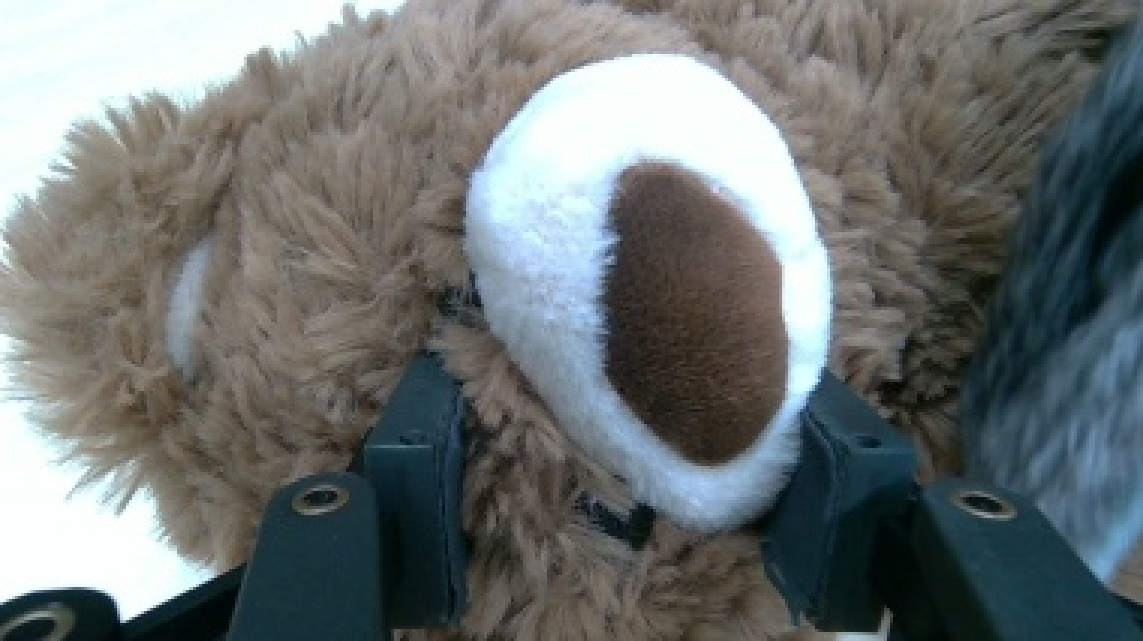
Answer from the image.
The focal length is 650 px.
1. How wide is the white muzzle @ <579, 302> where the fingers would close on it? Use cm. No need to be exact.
5cm
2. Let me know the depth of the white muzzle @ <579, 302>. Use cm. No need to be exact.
9cm
